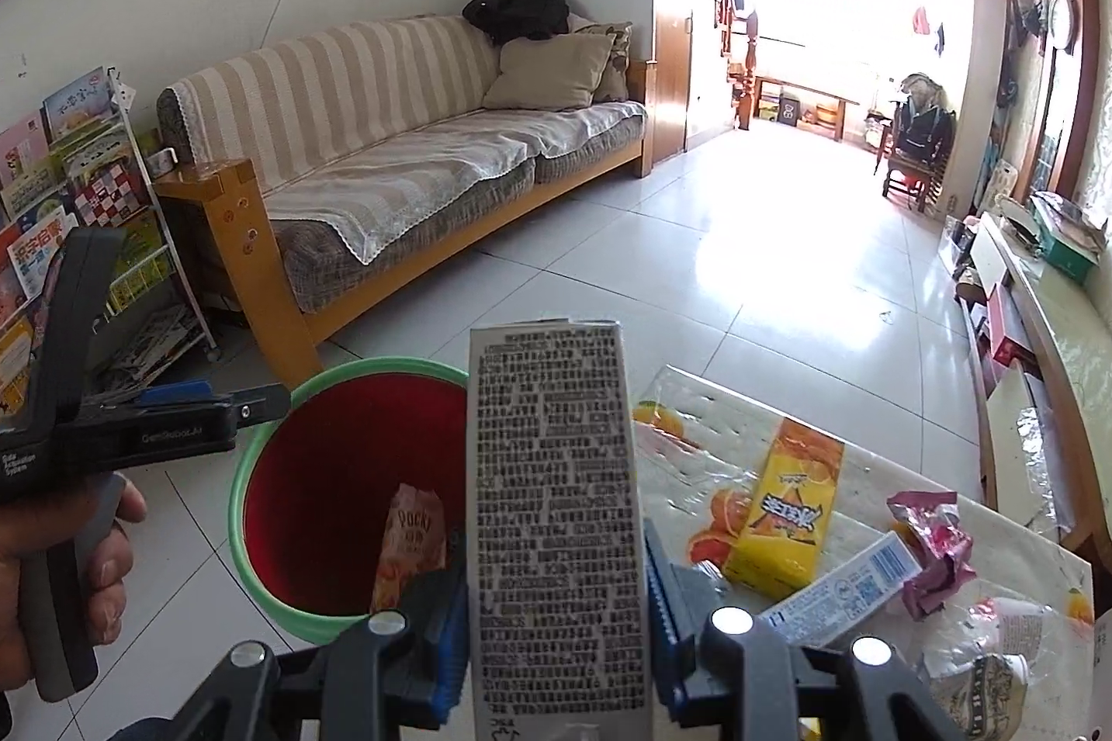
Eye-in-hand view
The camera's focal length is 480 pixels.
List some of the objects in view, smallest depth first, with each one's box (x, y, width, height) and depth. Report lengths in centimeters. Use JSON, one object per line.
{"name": "yellow snack box", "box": [722, 419, 122, 182], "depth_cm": 26.0}
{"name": "pink crumpled wrapper", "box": [887, 490, 90, 132], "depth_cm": 28.9}
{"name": "green plastic basket", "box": [228, 357, 239, 287], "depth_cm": 39.8}
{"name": "striped sofa", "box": [158, 16, 491, 370], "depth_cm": 119.7}
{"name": "beige pillow", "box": [483, 34, 131, 76], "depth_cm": 156.9}
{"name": "beige pillow", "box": [576, 22, 56, 81], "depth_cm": 169.4}

